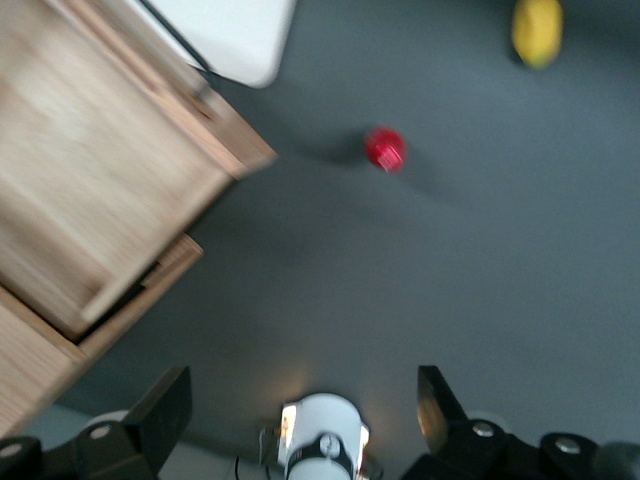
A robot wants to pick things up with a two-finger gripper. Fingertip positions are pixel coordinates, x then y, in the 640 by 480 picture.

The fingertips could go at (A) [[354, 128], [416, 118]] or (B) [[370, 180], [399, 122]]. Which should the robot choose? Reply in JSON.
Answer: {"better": "B", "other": "misses"}

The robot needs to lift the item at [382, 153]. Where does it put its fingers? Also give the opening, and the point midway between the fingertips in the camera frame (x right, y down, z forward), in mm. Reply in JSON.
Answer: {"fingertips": [[355, 154], [416, 150]], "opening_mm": 79, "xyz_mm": [80, -115, 504]}

